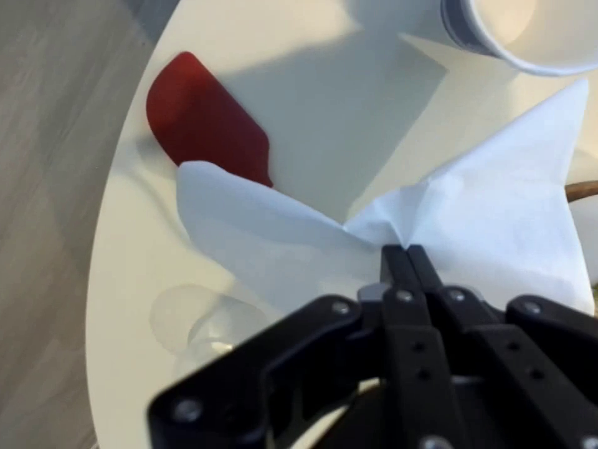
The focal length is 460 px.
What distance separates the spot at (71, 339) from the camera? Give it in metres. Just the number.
1.301
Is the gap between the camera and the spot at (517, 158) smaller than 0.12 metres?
No.
